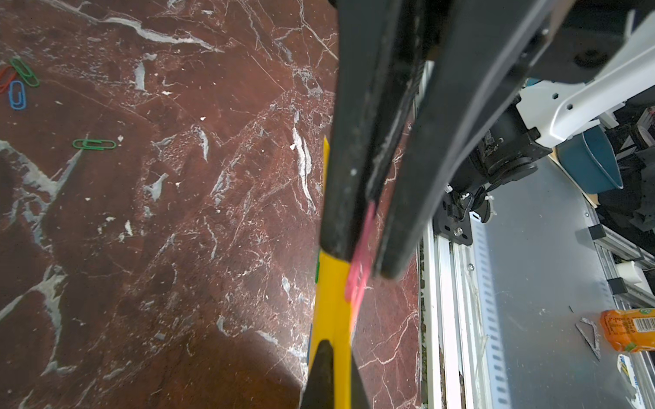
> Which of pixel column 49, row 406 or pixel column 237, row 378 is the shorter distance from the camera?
pixel column 49, row 406
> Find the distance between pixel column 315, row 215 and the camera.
32.9 centimetres
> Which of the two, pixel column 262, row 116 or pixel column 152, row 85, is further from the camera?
pixel column 262, row 116
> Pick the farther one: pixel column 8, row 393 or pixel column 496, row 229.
pixel column 496, row 229
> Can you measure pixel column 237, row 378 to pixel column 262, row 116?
24.8 centimetres
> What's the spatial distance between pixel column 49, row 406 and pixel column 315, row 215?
23.4 centimetres
